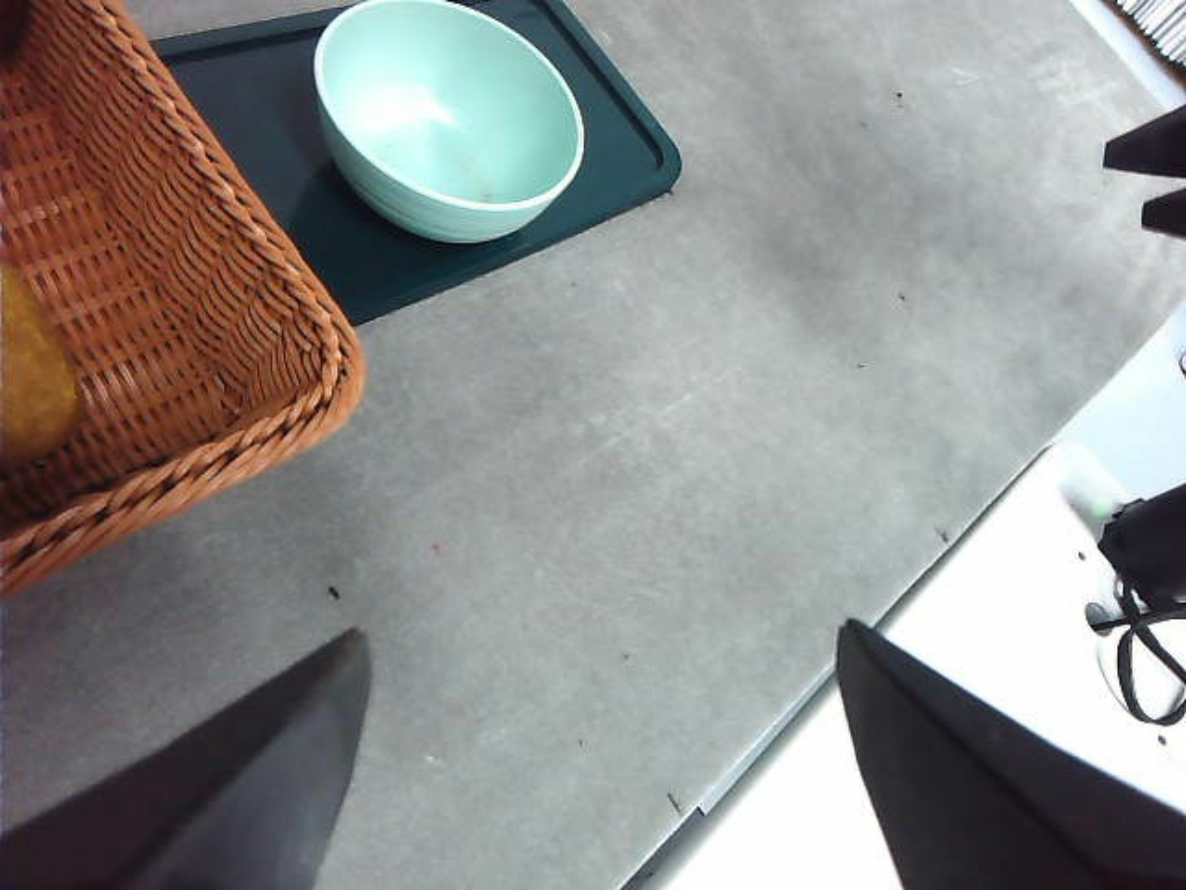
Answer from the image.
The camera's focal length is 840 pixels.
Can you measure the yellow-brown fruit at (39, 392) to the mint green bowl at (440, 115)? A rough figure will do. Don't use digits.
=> Twenty-five centimetres.
